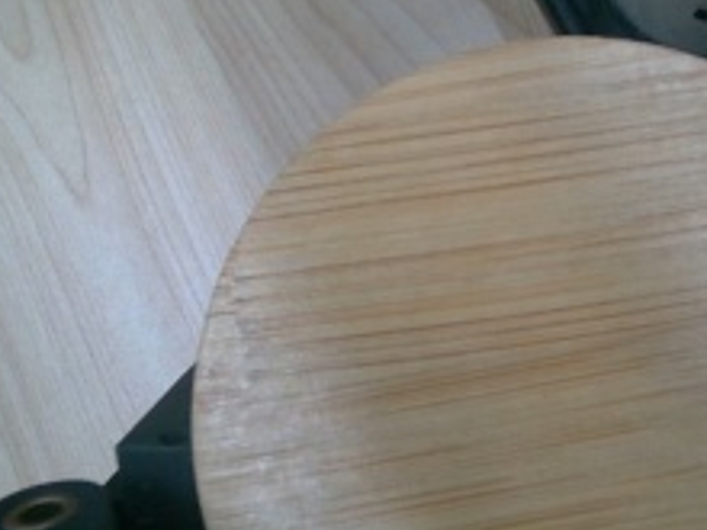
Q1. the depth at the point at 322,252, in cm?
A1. 5.6 cm.

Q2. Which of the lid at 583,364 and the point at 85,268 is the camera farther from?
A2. The point at 85,268 is the more distant one.

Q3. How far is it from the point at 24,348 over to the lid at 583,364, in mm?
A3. It comes to 179 mm.

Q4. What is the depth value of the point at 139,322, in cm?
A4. I'd say 19.6 cm.

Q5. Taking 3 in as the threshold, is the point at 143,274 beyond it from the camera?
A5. yep

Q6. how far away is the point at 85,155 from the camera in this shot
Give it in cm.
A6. Estimated at 21.1 cm.

